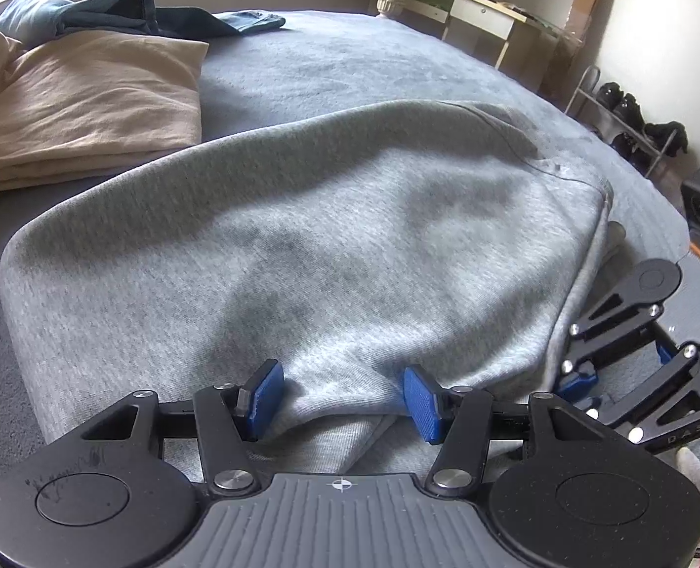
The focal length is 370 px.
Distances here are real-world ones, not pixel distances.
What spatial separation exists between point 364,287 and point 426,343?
1.67 inches

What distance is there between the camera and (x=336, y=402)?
0.471ft

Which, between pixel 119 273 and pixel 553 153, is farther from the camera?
pixel 553 153

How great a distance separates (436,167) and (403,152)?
28 mm

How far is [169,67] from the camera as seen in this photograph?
27.3cm

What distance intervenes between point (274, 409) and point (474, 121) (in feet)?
1.017

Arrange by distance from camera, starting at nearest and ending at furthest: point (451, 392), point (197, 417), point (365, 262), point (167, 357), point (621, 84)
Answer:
point (197, 417) → point (451, 392) → point (167, 357) → point (365, 262) → point (621, 84)

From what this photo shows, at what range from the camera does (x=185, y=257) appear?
17.7 centimetres

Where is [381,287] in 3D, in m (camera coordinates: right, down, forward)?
(0.016, 0.002, 0.191)

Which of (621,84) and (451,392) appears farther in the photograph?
(621,84)

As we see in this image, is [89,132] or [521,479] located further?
[89,132]

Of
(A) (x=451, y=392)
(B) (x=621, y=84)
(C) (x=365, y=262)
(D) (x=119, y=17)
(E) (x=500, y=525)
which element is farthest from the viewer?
(B) (x=621, y=84)

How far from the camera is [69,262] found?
150 mm

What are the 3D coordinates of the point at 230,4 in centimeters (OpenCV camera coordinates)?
(-47.8, -114.0, 113.8)

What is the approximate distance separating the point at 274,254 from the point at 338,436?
9.8 cm

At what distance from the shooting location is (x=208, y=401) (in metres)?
0.095

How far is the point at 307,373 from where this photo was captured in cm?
15.7

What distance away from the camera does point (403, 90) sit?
0.461 m

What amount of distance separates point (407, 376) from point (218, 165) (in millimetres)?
160

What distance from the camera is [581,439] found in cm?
7.3

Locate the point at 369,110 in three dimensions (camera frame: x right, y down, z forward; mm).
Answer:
(16, -135, 268)

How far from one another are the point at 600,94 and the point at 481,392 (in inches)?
65.11

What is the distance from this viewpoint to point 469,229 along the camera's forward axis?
0.239 m
